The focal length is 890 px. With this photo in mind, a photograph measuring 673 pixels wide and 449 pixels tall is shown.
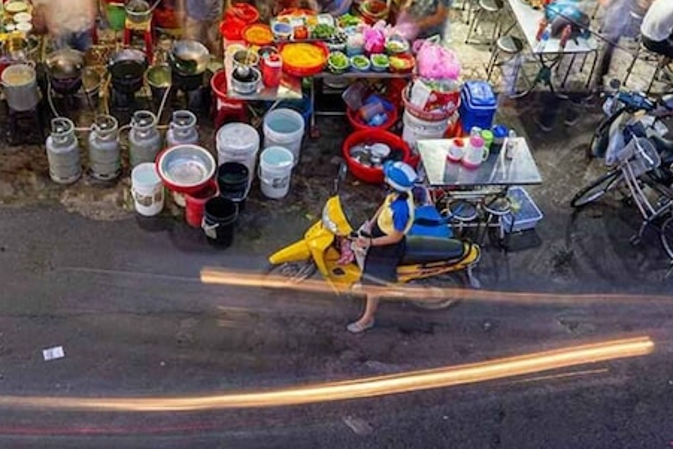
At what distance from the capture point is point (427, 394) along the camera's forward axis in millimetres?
8479

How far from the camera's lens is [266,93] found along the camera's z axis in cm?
1030

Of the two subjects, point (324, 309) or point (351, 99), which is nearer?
point (324, 309)

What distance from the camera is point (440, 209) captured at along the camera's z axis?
32.5ft

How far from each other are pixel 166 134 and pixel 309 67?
6.02ft

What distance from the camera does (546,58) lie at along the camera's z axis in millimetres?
12193

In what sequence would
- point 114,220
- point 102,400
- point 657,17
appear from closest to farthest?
point 102,400 < point 114,220 < point 657,17

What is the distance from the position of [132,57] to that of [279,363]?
466cm

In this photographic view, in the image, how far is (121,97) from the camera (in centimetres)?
1102

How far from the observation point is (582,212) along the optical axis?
10698mm

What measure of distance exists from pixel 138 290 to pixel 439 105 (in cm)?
398

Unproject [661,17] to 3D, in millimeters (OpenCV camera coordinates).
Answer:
(3908, -2503, 11653)

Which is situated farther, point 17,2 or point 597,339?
point 17,2

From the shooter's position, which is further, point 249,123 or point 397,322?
point 249,123

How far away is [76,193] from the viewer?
9955 mm

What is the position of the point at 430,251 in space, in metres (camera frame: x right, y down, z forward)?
(0.91, 0.27, 9.06)

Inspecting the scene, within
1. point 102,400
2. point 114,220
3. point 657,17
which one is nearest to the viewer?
point 102,400

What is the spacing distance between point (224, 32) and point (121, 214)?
273cm

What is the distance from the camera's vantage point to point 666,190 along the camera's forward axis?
10140 millimetres

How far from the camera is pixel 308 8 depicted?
12.5m

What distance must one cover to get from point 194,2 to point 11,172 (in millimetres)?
3191

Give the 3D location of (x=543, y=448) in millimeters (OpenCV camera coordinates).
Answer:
(1839, 2010, 8204)

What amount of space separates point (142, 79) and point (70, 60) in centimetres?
90
